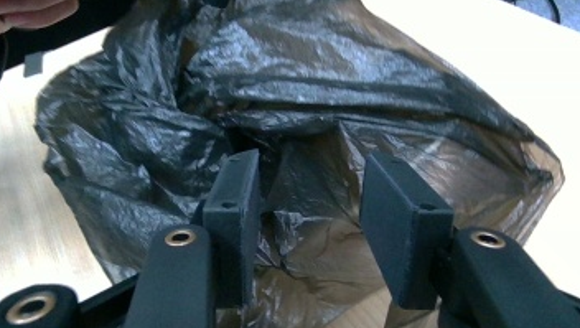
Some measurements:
In this picture, how far from the camera is pixel x=228, y=96?
[A] 17.7 centimetres [B] 32.6 centimetres [C] 60.3 centimetres [D] 9.6 centimetres
Answer:
A
Depth to pixel x=236, y=262, please.
[A] 2.1 centimetres [B] 4.0 centimetres [C] 7.6 centimetres [D] 14.3 centimetres
Answer:
C
Distance from camera: which is greater, pixel x=340, y=73 or pixel x=35, y=266?
[A] pixel x=340, y=73 [B] pixel x=35, y=266
Answer:
B
Please determine how far apart pixel x=285, y=122 and pixel x=32, y=73 are.
[A] 79.0 centimetres [B] 149.6 centimetres [C] 41.7 centimetres
Answer:
C
